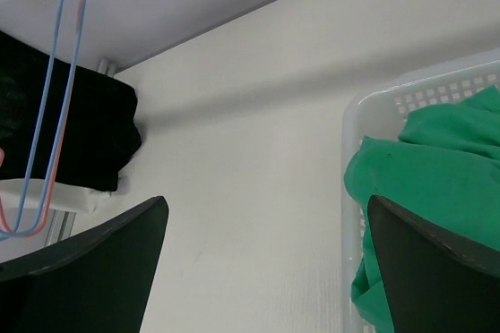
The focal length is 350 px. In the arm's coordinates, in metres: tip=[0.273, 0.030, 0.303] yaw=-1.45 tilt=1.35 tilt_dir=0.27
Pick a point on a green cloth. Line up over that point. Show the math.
Green cloth: at (466, 166)
Going straight down, the gripper lands at: (419, 274)
Offset right in the picture ≈ 0.073 m
Offset up in the picture ≈ 0.043 m
Picture right, in the arm's axes = (cos(yaw), sin(yaw)) = (cos(-1.45), sin(-1.45)) = (0.121, -0.993)
Picture up, in the arm's axes = (-sin(yaw), cos(yaw)) = (0.993, 0.121)
Move = offset right × picture right + offset up × picture up = 0.073 × (0.121, -0.993) + 0.043 × (0.993, 0.121) = (0.052, -0.067) m
New position = tip + move = (0.273, 0.030) + (0.052, -0.067) = (0.325, -0.037) m
Length of the move = √(0.052² + (-0.067)²) = 0.085 m
Already lined up (within 0.02 m)? 0.085 ≥ 0.02, so no
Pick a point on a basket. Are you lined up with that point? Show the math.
Basket: at (429, 86)
Going straight down, the gripper lands at: (419, 274)
Offset right in the picture ≈ 0.057 m
Offset up in the picture ≈ 0.160 m
Picture right, in the arm's axes = (cos(yaw), sin(yaw)) = (cos(-1.45), sin(-1.45)) = (0.121, -0.993)
Picture up, in the arm's axes = (-sin(yaw), cos(yaw)) = (0.993, 0.121)
Move = offset right × picture right + offset up × picture up = 0.057 × (0.121, -0.993) + 0.160 × (0.993, 0.121) = (0.166, -0.037) m
New position = tip + move = (0.273, 0.030) + (0.166, -0.037) = (0.439, -0.007) m
Length of the move = √(0.166² + (-0.037)²) = 0.170 m
Lined up (within 0.02 m)? 0.170 ≥ 0.02, so no
